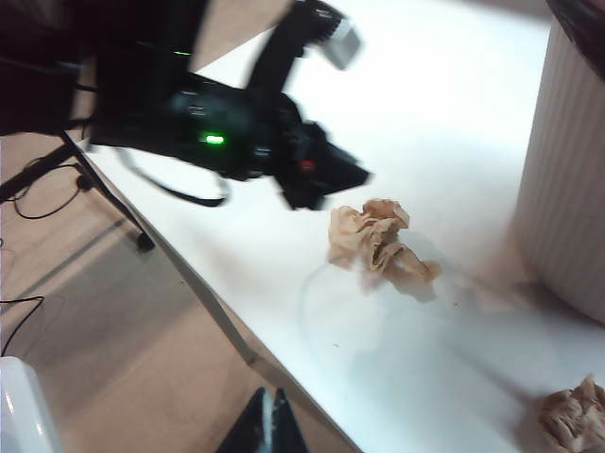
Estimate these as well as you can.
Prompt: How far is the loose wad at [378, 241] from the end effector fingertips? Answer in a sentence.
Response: The distance from the fingertips to the loose wad at [378, 241] is 31.8 centimeters.

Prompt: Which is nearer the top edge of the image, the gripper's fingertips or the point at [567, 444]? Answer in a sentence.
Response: The gripper's fingertips are nearer the top of the image than the point at [567, 444].

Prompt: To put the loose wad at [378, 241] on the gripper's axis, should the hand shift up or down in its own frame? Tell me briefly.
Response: Move the gripper down.

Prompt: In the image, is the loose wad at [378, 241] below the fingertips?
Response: No.

